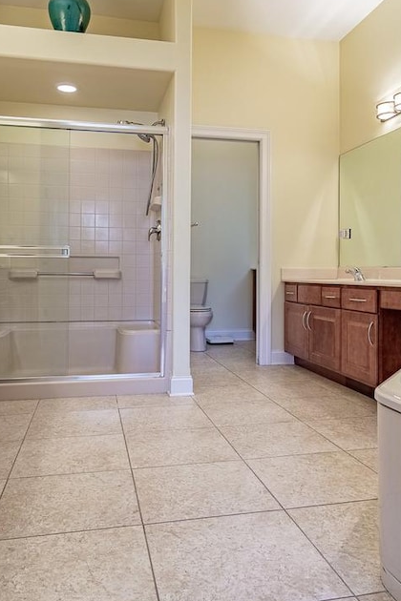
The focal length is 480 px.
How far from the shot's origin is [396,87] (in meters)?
3.29

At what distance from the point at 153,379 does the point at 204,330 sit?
186 cm

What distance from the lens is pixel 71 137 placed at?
125 inches

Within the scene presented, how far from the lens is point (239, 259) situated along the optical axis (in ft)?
18.9

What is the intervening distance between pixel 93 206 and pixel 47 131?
0.80m

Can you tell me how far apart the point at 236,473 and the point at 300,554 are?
1.86 feet

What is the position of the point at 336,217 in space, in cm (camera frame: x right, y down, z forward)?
(119, -73, 412)

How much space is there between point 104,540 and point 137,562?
6.2 inches

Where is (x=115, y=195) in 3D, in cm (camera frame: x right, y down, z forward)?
(-71, -88, 395)

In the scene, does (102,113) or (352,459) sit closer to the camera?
(352,459)

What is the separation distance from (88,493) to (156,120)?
305 centimetres

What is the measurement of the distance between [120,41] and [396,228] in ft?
7.41

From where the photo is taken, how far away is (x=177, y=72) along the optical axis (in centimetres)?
303

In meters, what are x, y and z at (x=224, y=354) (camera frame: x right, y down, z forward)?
(0.24, 0.52, 4.77)

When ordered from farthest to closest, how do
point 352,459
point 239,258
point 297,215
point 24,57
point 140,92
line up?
point 239,258, point 297,215, point 140,92, point 24,57, point 352,459

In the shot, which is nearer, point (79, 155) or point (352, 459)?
point (352, 459)

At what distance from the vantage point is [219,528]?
1523 millimetres

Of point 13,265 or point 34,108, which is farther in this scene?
point 34,108

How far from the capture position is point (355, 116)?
3827 millimetres

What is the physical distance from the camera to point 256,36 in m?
3.89

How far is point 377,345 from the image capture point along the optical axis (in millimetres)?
2770

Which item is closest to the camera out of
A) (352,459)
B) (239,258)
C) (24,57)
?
(352,459)

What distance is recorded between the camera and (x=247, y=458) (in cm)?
208
